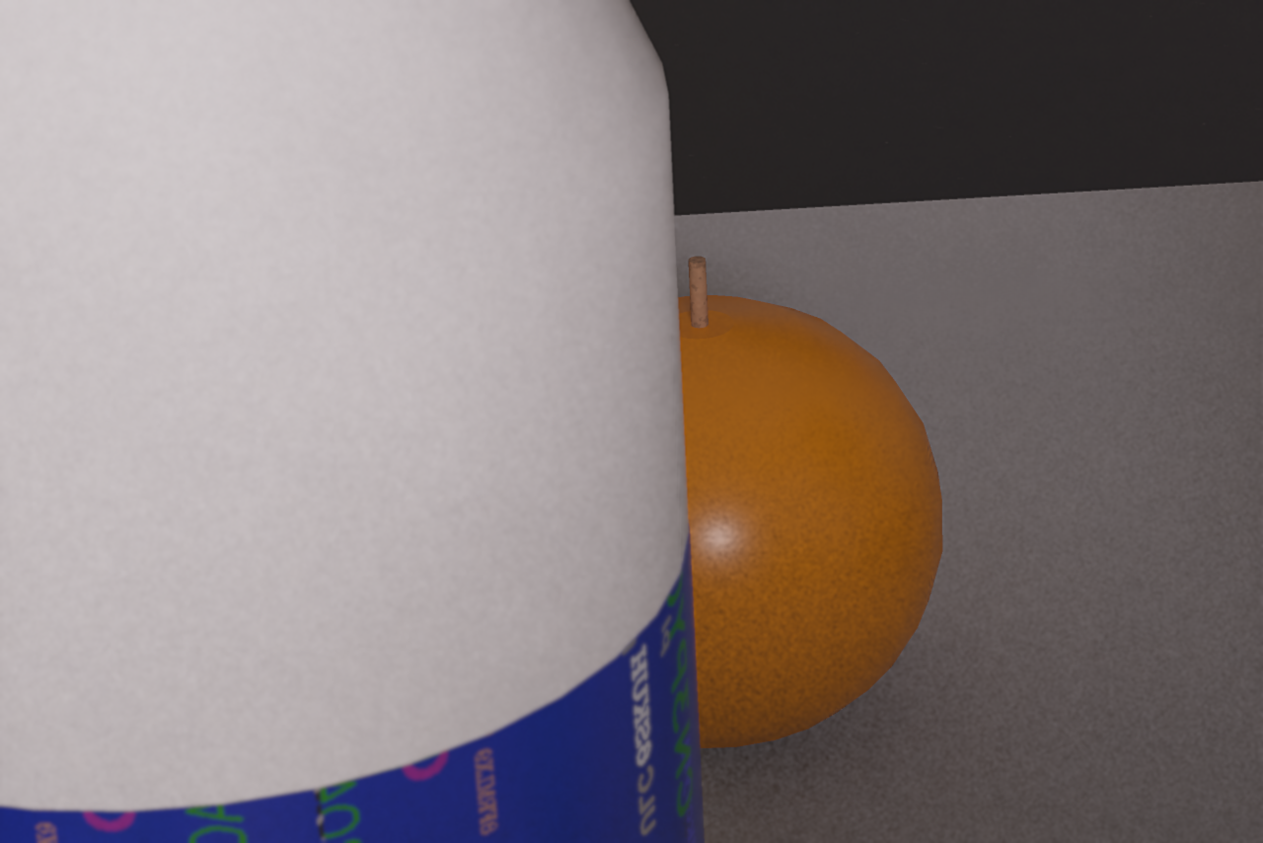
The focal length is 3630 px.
- In this picture, how far from the camera is the surface at x=819, y=359? [m] Just the number.
= 0.518
- How much is the distance from the surface at x=36, y=334 to the surface at x=394, y=180? [m] Just the number.
= 0.025
- The surface at x=394, y=180 vs the surface at x=896, y=360: is the first one farther from the camera?
= No
- What's the camera's distance to the surface at x=36, y=334? [m] Just the number.
= 0.232
- Tell me how far into the scene the surface at x=263, y=118 sits, measured from the camera. [m] Just the number.
= 0.233
